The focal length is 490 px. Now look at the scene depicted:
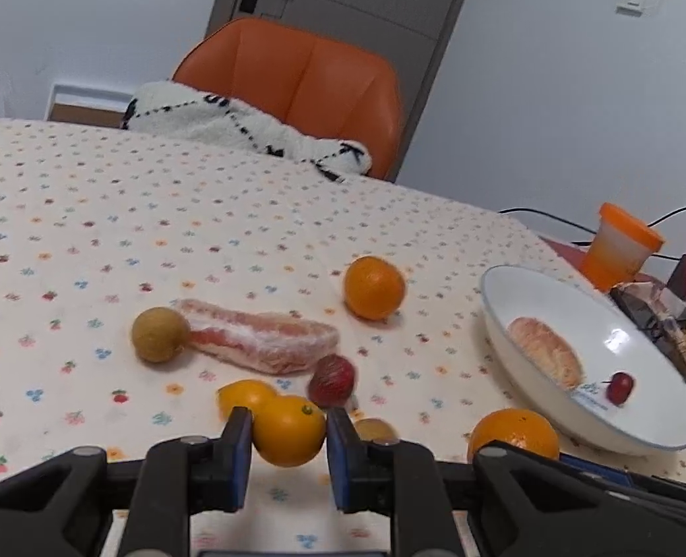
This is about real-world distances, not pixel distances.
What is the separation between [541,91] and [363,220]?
44.17 inches

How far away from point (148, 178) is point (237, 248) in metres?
0.129

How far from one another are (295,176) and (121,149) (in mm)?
190

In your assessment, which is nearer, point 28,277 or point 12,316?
point 12,316

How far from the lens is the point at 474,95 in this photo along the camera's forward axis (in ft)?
5.219

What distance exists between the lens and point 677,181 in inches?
35.13

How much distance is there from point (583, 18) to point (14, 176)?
1.425 meters

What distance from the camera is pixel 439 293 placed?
0.392 metres

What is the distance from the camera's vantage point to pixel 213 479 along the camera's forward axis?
0.310 ft

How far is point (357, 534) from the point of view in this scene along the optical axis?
0.567 feet

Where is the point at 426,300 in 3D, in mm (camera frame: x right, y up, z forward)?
(64, -17, 370)

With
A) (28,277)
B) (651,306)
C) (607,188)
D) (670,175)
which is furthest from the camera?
(607,188)

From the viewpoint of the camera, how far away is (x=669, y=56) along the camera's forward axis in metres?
0.888

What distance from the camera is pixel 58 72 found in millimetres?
1365

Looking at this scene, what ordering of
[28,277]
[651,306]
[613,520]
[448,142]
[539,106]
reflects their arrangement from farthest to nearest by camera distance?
1. [448,142]
2. [539,106]
3. [651,306]
4. [28,277]
5. [613,520]

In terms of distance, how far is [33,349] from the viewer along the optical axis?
0.189m

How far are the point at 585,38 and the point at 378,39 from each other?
0.798 metres

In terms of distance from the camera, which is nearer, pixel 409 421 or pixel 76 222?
pixel 409 421

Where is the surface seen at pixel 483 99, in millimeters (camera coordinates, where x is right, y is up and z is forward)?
(485, 609, 1548)

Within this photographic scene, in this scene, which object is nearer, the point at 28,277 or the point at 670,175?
the point at 28,277

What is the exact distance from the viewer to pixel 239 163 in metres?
0.507

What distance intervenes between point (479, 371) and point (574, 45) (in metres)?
1.269

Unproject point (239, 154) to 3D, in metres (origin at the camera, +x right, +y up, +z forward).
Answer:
(-0.114, 0.140, 0.531)
